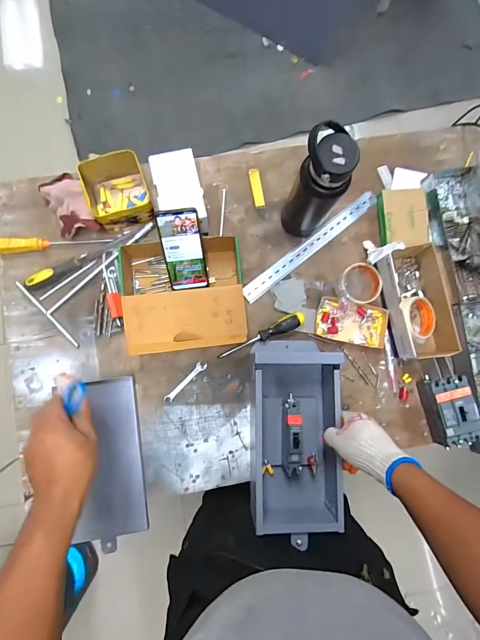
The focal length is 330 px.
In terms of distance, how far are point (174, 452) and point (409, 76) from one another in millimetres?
1834

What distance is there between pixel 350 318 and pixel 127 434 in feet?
1.698

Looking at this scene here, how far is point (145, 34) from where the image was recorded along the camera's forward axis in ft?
4.697

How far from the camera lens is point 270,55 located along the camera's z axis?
1.473 m

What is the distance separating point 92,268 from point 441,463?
1.488 m

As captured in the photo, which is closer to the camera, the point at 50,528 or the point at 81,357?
the point at 50,528

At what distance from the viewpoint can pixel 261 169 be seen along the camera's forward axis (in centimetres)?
74.8

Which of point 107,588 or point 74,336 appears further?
point 107,588

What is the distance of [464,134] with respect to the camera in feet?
2.692

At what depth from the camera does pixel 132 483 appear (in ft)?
2.073

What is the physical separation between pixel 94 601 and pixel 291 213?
145.5 centimetres

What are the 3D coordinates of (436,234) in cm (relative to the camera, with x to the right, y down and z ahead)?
(43.8, -19.0, 73.6)

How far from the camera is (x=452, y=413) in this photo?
0.640 metres

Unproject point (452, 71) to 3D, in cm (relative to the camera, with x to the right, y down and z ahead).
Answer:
(92.7, -108.8, 144.5)

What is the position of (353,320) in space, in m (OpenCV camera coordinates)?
(0.245, 0.002, 0.715)

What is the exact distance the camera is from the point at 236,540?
1.966ft

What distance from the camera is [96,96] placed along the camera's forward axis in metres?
1.419

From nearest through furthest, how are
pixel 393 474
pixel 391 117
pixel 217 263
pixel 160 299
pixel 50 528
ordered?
pixel 50 528
pixel 393 474
pixel 160 299
pixel 217 263
pixel 391 117

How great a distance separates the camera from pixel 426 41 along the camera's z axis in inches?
55.88

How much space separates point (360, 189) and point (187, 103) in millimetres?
1110

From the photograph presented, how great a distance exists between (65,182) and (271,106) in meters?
1.171

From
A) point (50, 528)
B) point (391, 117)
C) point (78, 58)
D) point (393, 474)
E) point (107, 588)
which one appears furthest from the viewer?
point (391, 117)

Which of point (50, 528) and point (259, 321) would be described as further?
point (259, 321)
